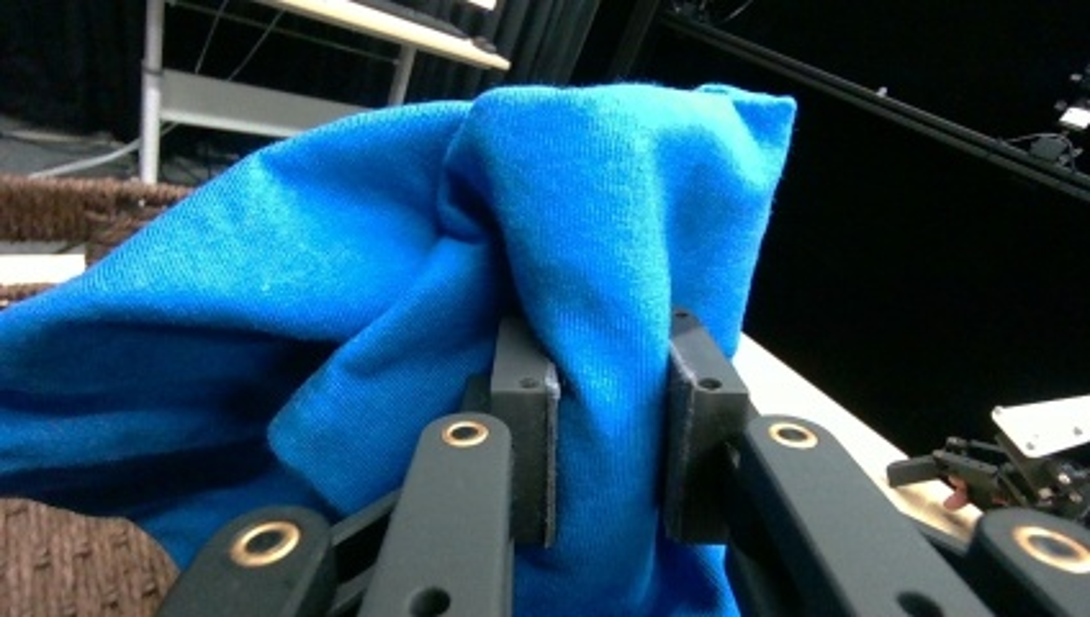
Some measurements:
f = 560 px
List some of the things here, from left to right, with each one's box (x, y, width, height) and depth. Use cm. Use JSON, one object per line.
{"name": "brown wicker basket", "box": [0, 175, 193, 133], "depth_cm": 23.7}
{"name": "black curtain", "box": [0, 0, 599, 139], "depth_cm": 172.0}
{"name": "brown wicker basket", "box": [0, 499, 177, 118], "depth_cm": 21.6}
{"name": "white metal frame desk", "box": [139, 0, 370, 183], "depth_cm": 163.8}
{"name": "black curtain", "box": [640, 0, 450, 455], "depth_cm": 122.0}

